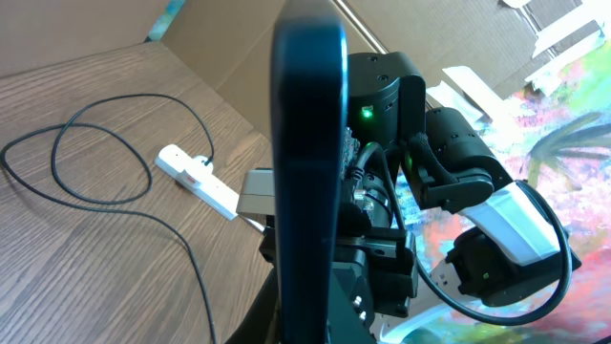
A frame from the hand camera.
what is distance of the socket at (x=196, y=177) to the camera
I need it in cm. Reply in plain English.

62.1 centimeters from the camera.

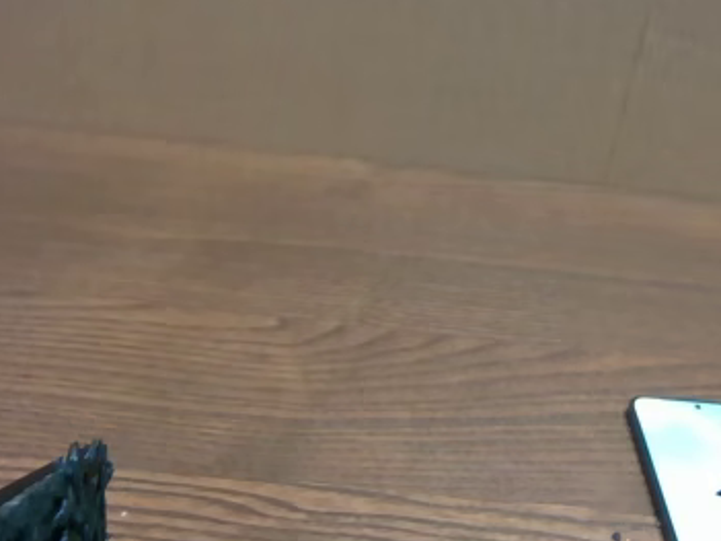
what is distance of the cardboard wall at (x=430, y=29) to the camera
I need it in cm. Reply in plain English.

56.4 centimeters from the camera.

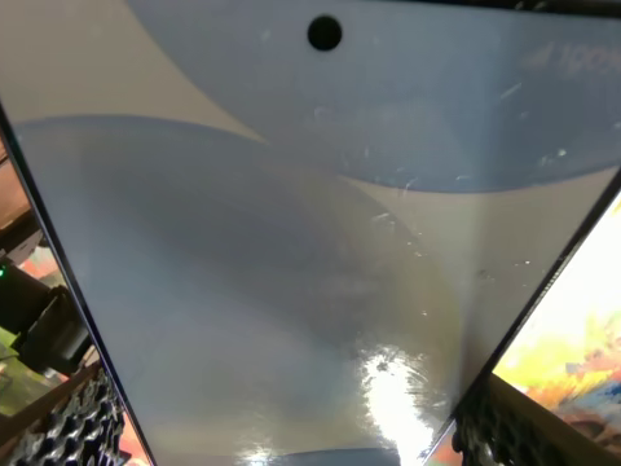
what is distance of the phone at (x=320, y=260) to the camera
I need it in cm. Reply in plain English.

6.4 centimeters from the camera.

